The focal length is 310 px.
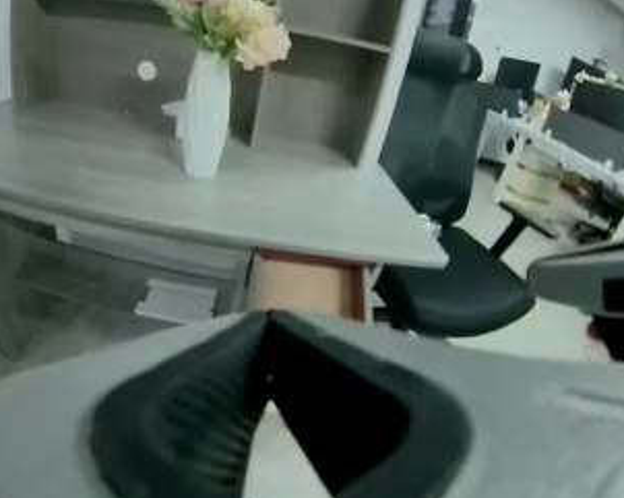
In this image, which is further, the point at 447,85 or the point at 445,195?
the point at 445,195

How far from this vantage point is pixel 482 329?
85.2 cm

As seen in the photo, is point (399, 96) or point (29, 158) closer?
point (29, 158)

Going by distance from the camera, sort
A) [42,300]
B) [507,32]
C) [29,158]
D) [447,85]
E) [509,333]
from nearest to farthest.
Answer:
[29,158], [42,300], [447,85], [509,333], [507,32]

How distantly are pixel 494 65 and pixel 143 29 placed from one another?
391.6cm

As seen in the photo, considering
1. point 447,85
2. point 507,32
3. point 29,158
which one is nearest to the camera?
point 29,158

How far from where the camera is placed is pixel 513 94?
2460 mm

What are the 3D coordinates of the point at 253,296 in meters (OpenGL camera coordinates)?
(-0.085, -0.072, -0.468)

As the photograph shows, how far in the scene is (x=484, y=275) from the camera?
0.98 metres

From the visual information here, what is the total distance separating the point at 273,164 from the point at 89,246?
0.64 metres

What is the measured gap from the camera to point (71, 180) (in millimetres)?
380

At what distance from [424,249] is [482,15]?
12.309 ft

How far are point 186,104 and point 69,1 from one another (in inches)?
21.25

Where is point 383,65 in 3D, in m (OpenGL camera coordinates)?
(0.167, 0.381, -0.591)

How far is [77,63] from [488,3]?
3.99m

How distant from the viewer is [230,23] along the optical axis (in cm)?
33.7

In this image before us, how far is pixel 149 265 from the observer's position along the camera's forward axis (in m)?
0.81

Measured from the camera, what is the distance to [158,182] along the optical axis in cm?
44.9

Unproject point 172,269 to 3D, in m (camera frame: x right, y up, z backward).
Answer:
(-0.386, -0.072, -0.839)

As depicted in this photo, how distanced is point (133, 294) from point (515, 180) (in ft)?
9.83

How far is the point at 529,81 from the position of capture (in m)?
2.39

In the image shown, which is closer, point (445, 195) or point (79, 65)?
point (79, 65)

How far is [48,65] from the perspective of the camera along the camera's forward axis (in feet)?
1.75
